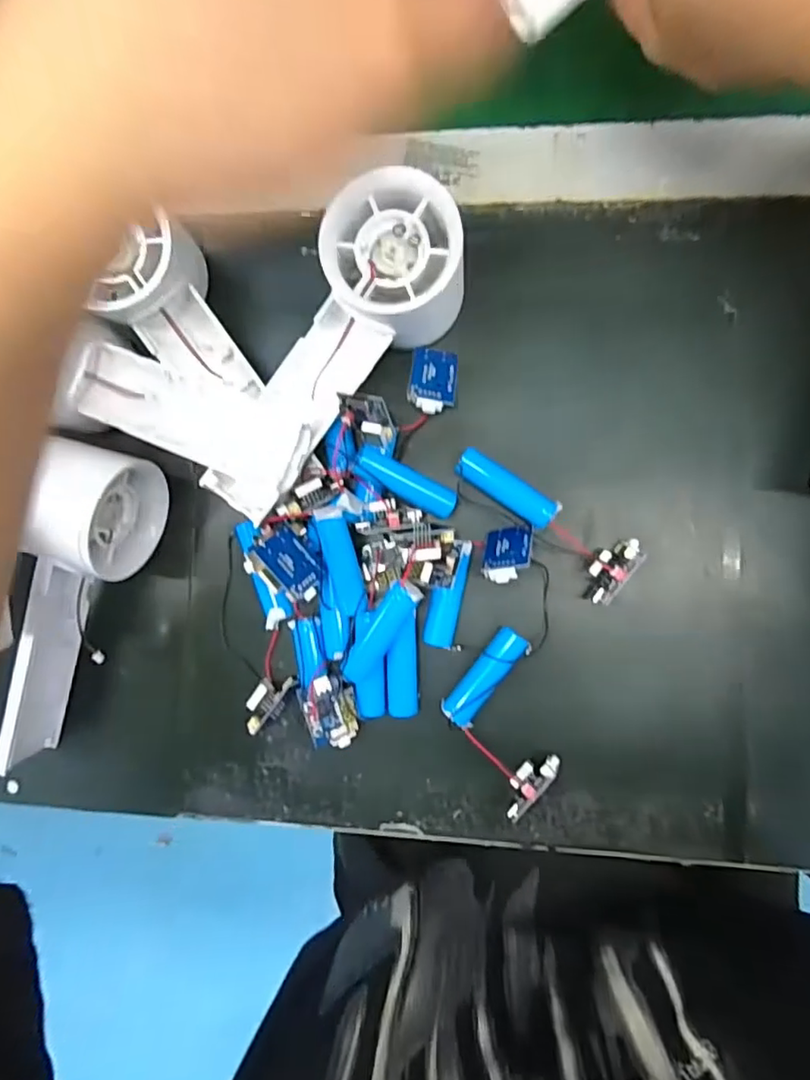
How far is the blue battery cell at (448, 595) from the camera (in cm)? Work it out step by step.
Endpoints: (463, 542), (441, 649)
True span ≈ 5.2 cm
Apparent span = √((463 − 441)² + (649 − 542)²) = 109 px
Focal length ≈ 590 px
Distance = focal length × true span ÷ apparent span = 590 × 5.2 ÷ 109 = 28.1 cm
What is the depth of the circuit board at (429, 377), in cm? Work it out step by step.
Endpoints: (431, 348), (431, 415)
True span ≈ 3.2 cm
Apparent span = 415 − 348 = 67 px
Distance = focal length × true span ÷ apparent span = 590 × 3.2 ÷ 67 = 28.2 cm
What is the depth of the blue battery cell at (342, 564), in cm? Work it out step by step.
Endpoints: (324, 511), (354, 617)
True span ≈ 4.9 cm
Apparent span = √((354 − 324)² + (617 − 511)²) = 110 px
Distance = focal length × true span ÷ apparent span = 590 × 4.9 ÷ 110 = 26.3 cm
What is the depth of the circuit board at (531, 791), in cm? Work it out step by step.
Endpoints: (558, 755), (506, 815)
True span ≈ 3.6 cm
Apparent span = √((558 − 506)² + (815 − 755)²) = 79 px
Distance = focal length × true span ÷ apparent span = 590 × 3.6 ÷ 79 = 26.9 cm
